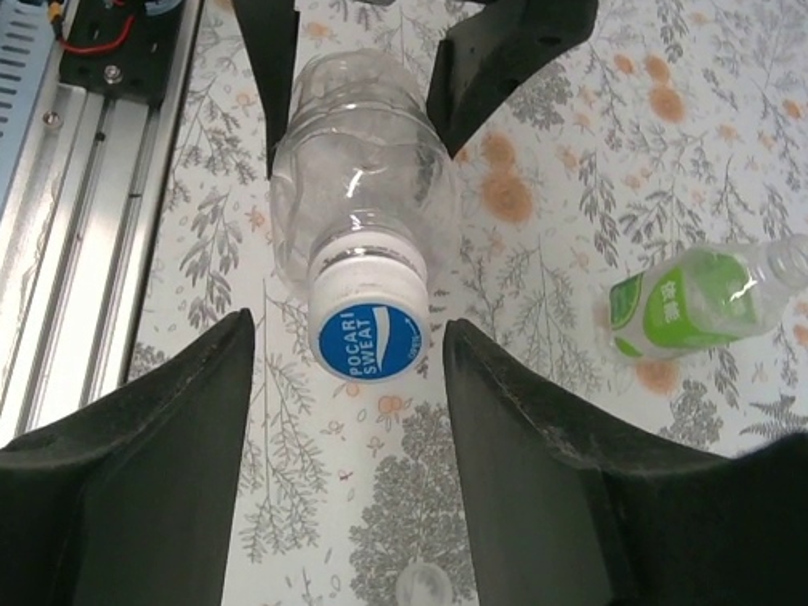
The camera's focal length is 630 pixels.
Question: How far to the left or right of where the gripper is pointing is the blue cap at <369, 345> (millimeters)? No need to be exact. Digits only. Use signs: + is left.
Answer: -5

